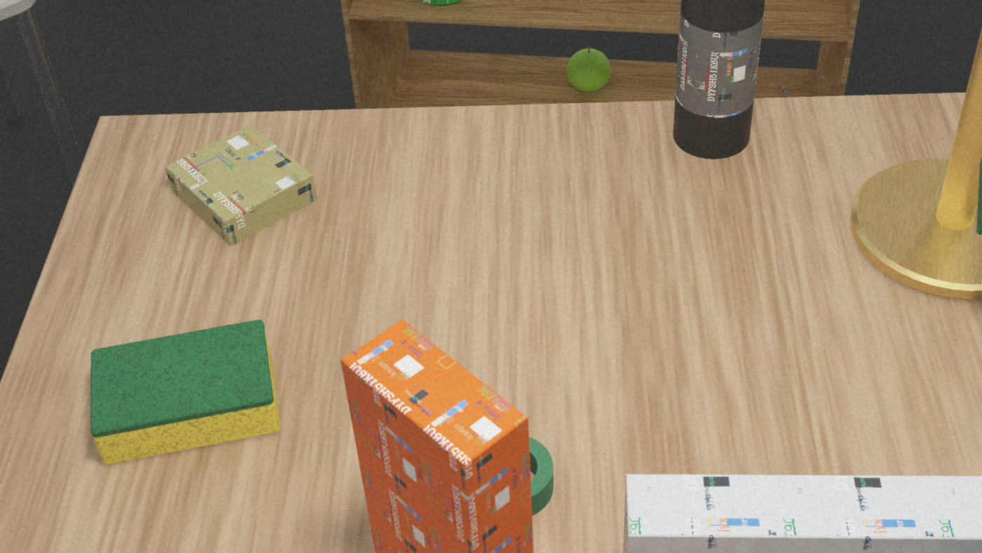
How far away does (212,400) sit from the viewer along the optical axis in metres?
0.829

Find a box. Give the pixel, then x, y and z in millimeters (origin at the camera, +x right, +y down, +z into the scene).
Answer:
[241, 184], at (-186, -69, 994)

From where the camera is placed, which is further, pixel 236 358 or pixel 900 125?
pixel 900 125

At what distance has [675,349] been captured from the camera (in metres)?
0.888

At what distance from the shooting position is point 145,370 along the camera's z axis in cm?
85.0

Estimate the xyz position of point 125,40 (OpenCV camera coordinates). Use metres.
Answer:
(-0.766, -0.495, 2.800)

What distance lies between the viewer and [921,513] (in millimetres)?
682

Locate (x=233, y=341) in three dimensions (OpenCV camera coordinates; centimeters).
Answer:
(-16.7, 4.2, 86.5)

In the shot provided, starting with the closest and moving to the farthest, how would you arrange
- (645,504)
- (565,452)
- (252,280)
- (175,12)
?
(645,504) → (565,452) → (252,280) → (175,12)

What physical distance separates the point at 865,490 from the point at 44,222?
197.3 centimetres

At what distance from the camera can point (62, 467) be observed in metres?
0.839

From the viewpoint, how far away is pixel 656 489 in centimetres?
70.0

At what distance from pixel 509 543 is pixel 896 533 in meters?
0.195

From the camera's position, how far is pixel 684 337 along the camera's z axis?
896mm

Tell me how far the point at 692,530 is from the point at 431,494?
13.6cm

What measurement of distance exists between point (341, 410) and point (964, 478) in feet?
1.256

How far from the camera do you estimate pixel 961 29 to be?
269.0 centimetres

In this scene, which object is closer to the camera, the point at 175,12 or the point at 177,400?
the point at 177,400
